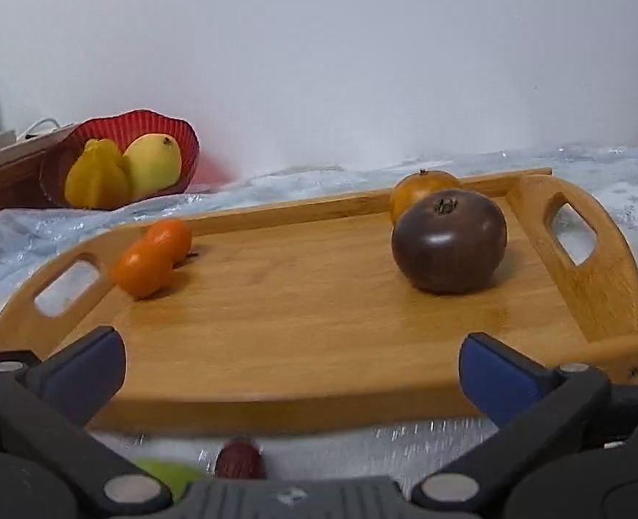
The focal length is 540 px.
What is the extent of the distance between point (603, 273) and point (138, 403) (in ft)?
0.742

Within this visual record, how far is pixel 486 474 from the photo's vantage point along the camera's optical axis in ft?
0.211

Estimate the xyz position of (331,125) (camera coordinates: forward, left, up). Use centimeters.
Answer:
(75.8, -1.9, 19.0)

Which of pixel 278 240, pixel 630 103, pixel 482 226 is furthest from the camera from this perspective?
pixel 630 103

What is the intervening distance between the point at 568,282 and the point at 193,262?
26.7cm

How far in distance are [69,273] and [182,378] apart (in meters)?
0.183

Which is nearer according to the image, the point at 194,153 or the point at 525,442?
the point at 525,442

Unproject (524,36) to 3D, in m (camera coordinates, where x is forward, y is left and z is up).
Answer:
(0.662, -0.285, 0.297)

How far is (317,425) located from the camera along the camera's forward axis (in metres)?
0.217

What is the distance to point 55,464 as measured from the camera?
6.2 centimetres

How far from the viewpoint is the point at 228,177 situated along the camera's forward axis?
2.676 feet

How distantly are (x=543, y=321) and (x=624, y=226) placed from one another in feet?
0.475

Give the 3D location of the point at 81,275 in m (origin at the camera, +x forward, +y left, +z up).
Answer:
(0.399, 0.185, -0.015)

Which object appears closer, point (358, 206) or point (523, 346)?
point (523, 346)

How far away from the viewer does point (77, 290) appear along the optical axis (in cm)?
38.2

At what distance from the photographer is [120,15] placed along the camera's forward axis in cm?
74.0

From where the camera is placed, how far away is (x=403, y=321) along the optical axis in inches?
11.12

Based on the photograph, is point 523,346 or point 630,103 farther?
point 630,103

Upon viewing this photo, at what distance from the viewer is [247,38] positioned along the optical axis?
728 mm

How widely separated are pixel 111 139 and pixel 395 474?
0.680 meters

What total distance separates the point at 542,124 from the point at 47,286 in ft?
2.134

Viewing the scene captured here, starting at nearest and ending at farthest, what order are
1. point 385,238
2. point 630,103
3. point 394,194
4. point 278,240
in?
point 394,194 < point 385,238 < point 278,240 < point 630,103

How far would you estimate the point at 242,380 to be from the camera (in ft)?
0.842
